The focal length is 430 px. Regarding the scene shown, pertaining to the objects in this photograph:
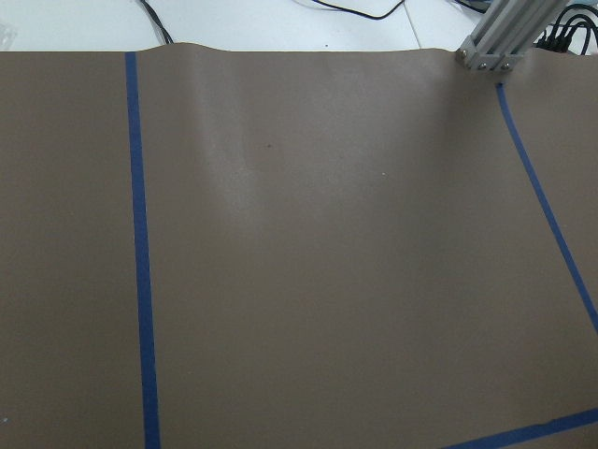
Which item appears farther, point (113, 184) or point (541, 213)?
point (541, 213)

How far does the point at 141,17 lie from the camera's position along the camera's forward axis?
0.58 meters

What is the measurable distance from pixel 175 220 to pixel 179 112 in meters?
0.11

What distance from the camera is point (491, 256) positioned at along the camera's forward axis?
412mm

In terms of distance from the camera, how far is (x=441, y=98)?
479mm

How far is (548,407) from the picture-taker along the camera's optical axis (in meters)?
0.36

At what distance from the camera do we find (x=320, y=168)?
0.41 metres

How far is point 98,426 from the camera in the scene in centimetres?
29.7

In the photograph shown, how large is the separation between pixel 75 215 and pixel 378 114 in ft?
0.99

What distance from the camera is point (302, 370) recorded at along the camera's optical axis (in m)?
0.34

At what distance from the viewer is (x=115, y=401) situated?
0.30 m

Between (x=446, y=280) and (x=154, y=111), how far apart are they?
0.31 m

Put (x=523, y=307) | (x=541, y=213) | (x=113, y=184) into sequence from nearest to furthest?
(x=113, y=184), (x=523, y=307), (x=541, y=213)

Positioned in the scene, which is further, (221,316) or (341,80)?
(341,80)

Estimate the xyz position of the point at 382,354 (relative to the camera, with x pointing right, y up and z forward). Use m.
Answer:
(0.068, -0.105, 0.355)

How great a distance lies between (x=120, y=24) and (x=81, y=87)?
0.718ft

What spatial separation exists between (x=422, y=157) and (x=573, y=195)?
172 mm

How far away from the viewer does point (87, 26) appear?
55.3 centimetres

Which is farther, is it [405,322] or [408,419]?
[405,322]

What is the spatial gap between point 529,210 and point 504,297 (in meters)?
0.10

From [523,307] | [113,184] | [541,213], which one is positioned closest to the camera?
[113,184]

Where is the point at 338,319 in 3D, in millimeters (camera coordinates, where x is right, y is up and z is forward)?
(33, -77, 359)

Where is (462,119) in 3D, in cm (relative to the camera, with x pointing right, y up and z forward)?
(17.8, 11.7, 47.3)
